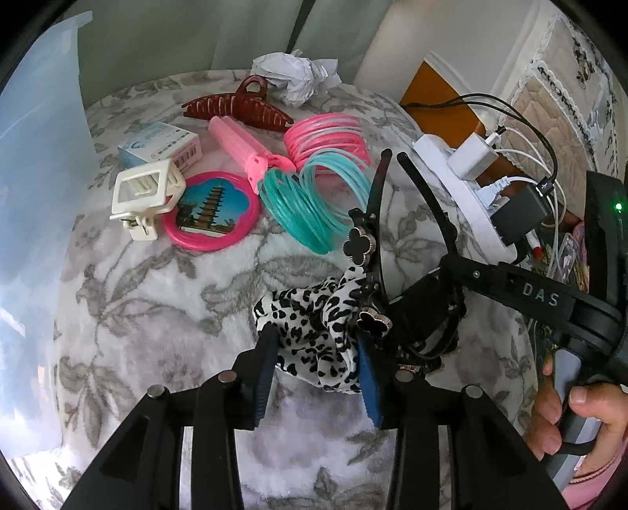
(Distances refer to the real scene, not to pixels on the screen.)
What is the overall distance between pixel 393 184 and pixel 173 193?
193 mm

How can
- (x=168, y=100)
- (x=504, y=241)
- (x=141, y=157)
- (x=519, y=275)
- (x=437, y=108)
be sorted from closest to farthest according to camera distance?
(x=519, y=275) < (x=141, y=157) < (x=504, y=241) < (x=168, y=100) < (x=437, y=108)

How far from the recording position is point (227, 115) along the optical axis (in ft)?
0.66

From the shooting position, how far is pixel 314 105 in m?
0.26

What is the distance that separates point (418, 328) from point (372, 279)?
0.158 feet

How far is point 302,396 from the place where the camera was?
0.12 metres

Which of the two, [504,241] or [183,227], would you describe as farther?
[504,241]

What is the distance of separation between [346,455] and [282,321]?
8.9 cm

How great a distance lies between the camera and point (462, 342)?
15.9 centimetres

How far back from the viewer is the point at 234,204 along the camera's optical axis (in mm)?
163

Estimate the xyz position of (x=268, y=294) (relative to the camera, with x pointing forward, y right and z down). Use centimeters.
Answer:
(13.4, -2.5, 1.4)

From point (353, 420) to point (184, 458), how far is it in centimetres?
10.1

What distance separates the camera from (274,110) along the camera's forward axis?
19.1 cm

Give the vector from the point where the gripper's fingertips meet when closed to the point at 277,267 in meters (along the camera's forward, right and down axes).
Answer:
(0.022, -0.022, -0.036)

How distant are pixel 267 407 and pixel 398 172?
0.24m

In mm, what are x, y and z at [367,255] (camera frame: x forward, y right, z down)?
(110, 26, -6)

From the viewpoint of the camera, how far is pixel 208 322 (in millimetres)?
127

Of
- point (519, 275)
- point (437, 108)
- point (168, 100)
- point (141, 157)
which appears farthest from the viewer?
point (437, 108)

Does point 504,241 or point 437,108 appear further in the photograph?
point 437,108

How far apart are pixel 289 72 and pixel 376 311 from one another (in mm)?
245

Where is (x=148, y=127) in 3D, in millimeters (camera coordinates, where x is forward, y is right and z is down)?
(153, -148, -129)

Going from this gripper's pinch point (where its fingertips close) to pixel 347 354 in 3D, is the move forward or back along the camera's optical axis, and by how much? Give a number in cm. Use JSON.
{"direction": "back", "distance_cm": 2.5}

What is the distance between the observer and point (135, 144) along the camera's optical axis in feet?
0.46

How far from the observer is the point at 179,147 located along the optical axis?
0.15 metres

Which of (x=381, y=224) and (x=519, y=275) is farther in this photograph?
(x=381, y=224)

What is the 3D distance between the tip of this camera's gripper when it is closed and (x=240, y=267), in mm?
60

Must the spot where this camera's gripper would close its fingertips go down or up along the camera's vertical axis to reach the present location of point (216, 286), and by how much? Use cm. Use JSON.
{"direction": "up", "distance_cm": 2.4}
